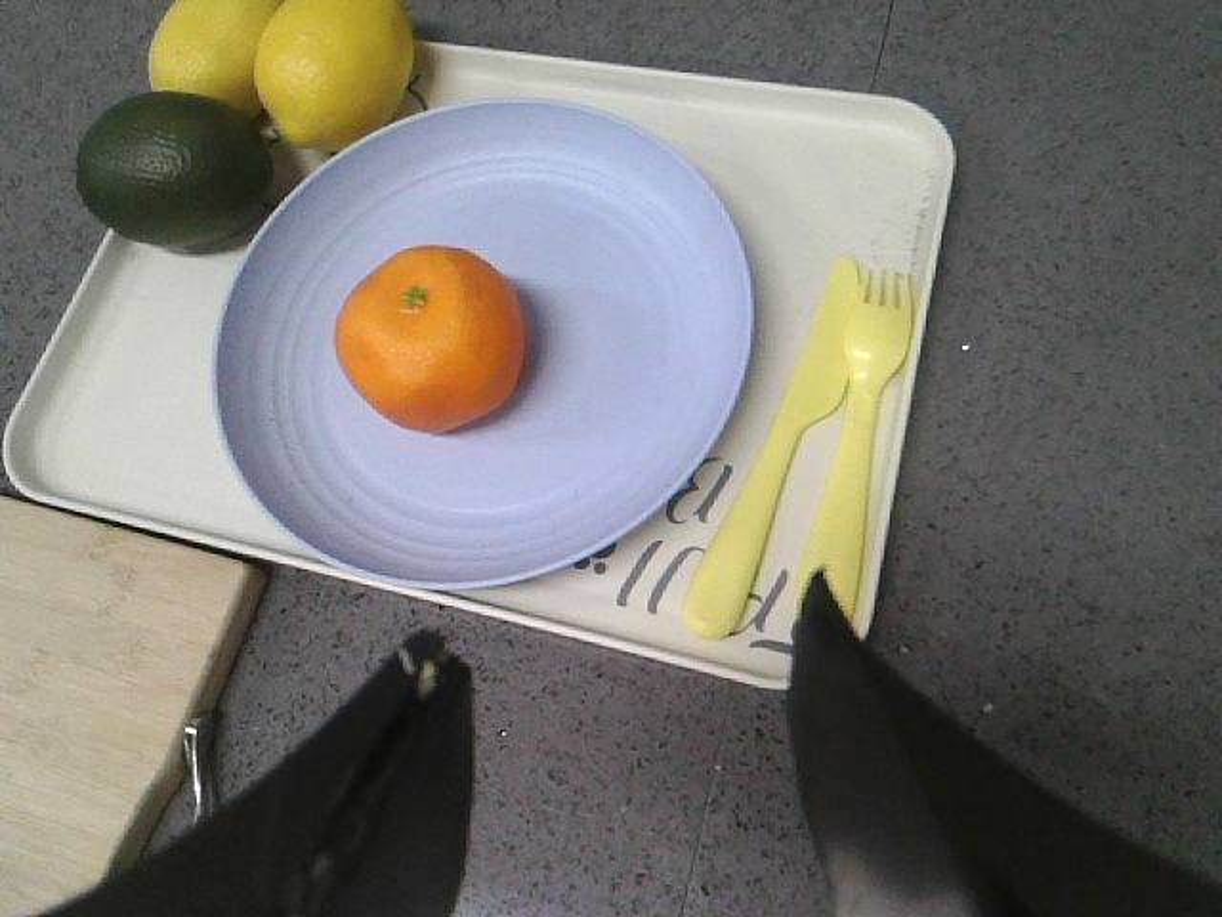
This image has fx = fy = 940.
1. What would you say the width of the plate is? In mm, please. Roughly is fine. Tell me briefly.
Around 220 mm, I'd say.
